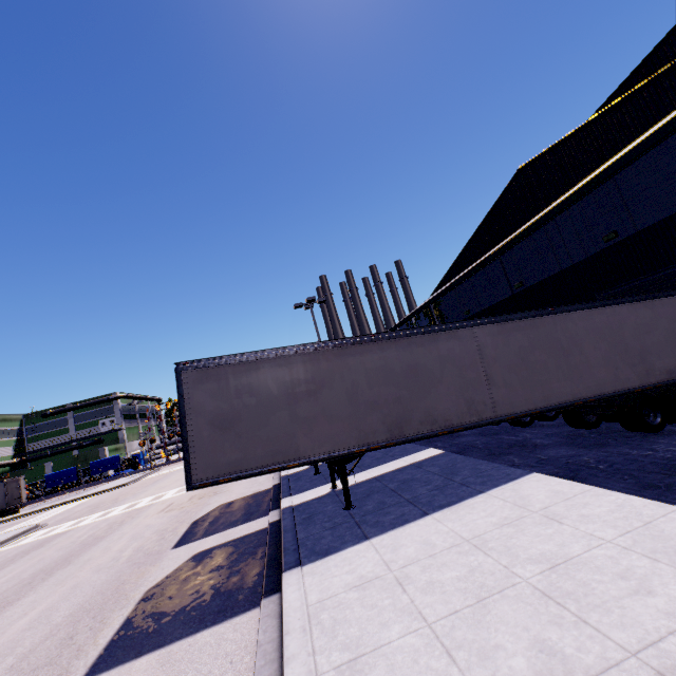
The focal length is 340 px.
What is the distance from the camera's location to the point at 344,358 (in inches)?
336

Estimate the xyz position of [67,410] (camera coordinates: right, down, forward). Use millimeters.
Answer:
(-50674, 13533, 63219)

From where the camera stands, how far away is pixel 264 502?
11.9 meters

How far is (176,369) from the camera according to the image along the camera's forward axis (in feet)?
25.7

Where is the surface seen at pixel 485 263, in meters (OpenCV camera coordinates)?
(4.59, -2.32, 10.53)

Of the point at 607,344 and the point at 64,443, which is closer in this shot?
the point at 607,344

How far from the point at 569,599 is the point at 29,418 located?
281 feet

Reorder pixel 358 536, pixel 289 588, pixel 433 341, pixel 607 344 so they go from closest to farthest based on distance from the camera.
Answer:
1. pixel 289 588
2. pixel 358 536
3. pixel 433 341
4. pixel 607 344

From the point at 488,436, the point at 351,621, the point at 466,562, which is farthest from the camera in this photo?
the point at 488,436

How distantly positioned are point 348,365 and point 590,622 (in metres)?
6.10

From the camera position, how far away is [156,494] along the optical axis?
2123 centimetres

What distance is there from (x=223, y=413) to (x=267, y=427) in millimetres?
1064

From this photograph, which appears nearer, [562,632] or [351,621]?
[562,632]

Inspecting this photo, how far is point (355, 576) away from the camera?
5.02 meters

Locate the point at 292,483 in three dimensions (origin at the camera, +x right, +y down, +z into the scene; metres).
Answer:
(-1.69, 5.35, 12.46)

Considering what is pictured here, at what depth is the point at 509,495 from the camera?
6266mm

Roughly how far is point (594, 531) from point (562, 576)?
1077mm

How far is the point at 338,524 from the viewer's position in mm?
7223

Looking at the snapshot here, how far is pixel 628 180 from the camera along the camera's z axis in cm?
1166

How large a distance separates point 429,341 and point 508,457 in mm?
4771

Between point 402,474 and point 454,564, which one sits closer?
point 454,564

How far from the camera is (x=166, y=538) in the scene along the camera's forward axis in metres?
10.9

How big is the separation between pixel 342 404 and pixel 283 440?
164 cm
